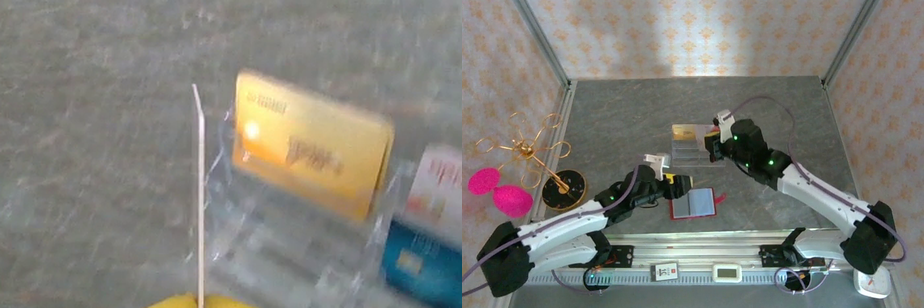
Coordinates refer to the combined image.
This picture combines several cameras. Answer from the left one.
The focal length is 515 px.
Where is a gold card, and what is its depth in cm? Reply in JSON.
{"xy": [313, 143], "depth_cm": 26.9}
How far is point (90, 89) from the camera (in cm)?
48.5
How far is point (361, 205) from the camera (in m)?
0.263
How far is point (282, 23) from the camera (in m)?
0.470
